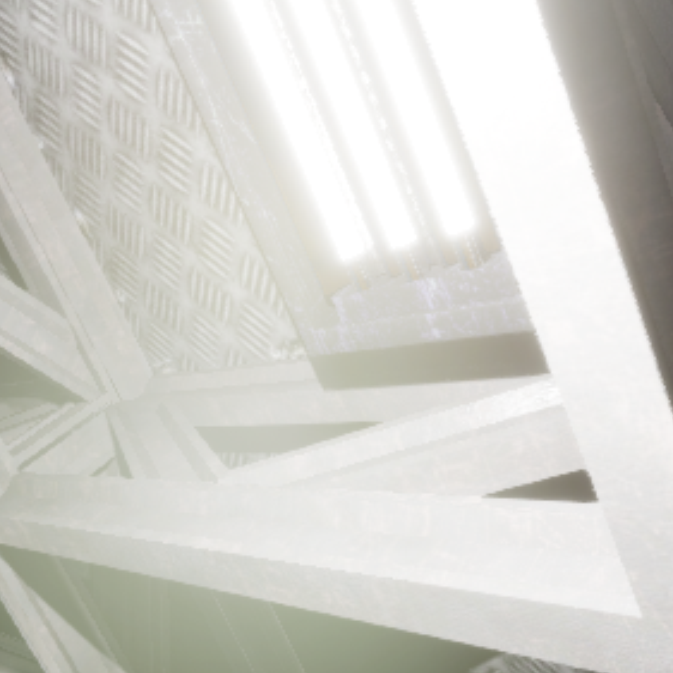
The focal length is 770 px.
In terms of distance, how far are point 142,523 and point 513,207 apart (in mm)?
1268

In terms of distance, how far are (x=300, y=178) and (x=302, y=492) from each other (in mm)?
610

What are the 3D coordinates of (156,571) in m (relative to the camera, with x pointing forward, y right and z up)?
(1.58, -0.38, -0.49)

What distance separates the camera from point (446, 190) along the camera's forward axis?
131 centimetres

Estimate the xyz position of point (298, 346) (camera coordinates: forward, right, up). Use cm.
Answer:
(222, -12, -3)

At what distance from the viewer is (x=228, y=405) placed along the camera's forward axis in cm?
219

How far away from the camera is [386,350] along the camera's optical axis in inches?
79.1

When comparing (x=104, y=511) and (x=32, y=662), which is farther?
(x=32, y=662)

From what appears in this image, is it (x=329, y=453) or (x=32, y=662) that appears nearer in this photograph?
(x=329, y=453)

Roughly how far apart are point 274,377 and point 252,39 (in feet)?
3.64

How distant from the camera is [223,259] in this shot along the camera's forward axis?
2217 mm

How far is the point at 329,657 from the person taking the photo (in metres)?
2.96

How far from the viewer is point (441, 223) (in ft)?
4.55

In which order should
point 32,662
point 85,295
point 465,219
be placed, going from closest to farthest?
point 465,219
point 85,295
point 32,662

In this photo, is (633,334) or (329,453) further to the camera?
(329,453)

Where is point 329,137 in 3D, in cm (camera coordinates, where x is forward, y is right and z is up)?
(141, -2, 37)

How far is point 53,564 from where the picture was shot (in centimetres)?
236

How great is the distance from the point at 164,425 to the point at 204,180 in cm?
74

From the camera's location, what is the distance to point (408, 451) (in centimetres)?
156

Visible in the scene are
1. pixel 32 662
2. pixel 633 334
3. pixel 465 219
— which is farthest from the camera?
pixel 32 662

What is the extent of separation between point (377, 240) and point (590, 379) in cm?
73

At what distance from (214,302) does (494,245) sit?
116cm

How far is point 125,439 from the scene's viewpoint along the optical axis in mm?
2175
